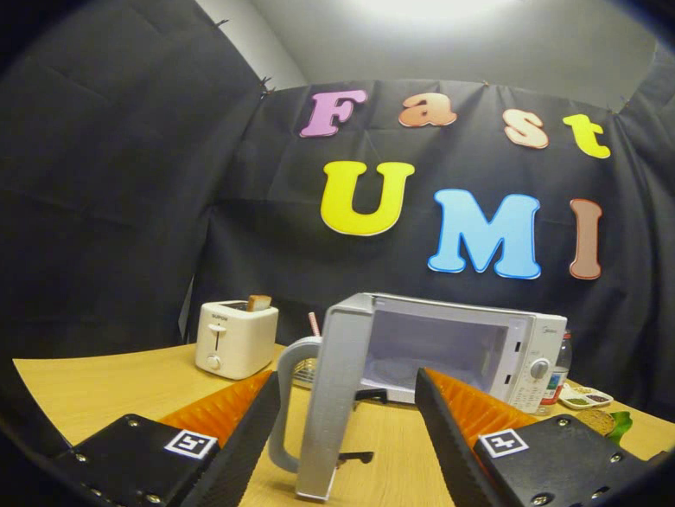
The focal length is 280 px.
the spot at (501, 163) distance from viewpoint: 80.4 centimeters.
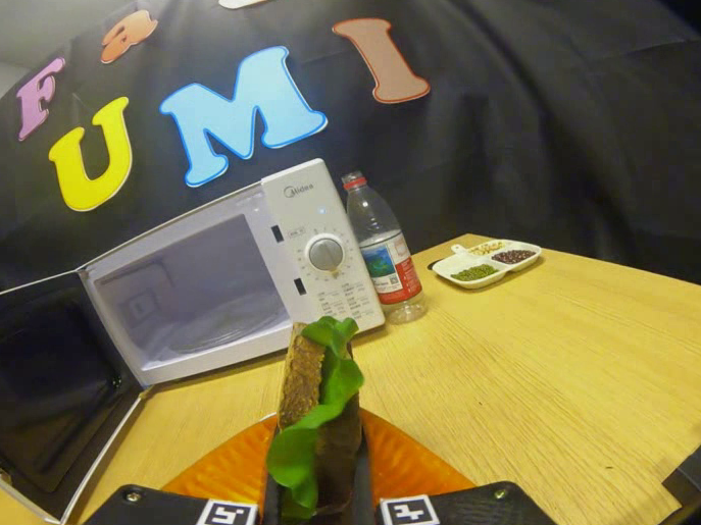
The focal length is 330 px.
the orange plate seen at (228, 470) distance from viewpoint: 8.4 centimeters.
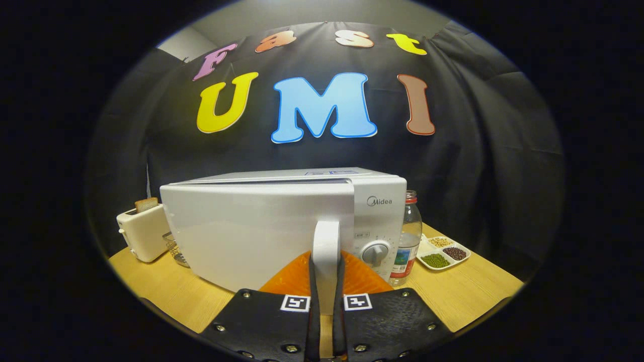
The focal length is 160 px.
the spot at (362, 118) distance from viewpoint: 47.6 centimeters.
